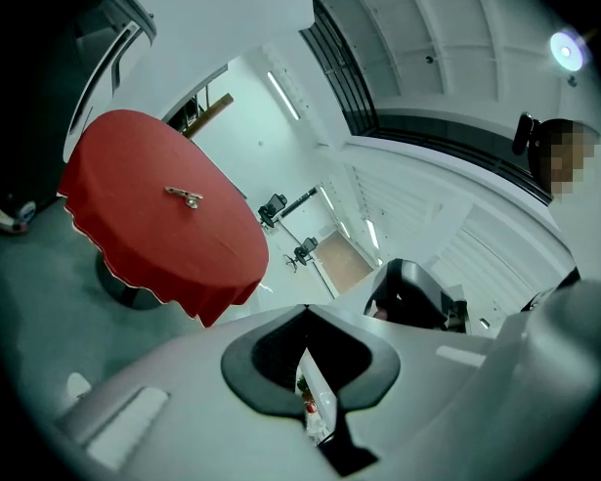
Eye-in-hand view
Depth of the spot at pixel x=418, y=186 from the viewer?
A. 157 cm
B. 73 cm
A.
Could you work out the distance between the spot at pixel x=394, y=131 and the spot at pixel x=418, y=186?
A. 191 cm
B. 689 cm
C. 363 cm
A.
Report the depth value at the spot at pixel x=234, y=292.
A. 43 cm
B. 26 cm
A.
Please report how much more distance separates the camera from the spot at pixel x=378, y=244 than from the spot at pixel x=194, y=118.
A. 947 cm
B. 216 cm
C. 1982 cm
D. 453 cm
B.
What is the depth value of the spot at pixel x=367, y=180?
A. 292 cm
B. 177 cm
A.
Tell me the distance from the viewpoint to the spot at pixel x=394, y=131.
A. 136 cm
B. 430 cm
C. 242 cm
C.
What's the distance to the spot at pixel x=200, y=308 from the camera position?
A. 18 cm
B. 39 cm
B.
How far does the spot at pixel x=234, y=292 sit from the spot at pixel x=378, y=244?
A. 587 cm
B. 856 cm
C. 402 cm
C.
